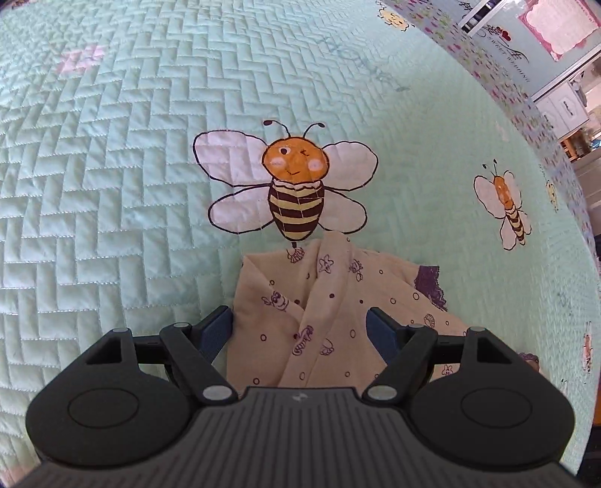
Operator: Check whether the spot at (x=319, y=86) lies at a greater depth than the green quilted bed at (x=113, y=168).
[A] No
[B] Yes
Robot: B
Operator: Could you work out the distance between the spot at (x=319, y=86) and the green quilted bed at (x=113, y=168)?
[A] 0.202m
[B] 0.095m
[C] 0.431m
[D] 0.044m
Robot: A
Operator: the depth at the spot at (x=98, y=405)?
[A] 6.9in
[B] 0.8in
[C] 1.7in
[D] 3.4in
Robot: C
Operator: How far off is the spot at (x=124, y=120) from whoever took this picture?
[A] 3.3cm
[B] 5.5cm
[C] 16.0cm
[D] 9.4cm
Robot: C
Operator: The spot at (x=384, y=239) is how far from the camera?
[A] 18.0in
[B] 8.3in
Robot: B
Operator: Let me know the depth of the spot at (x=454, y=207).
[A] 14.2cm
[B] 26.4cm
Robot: B
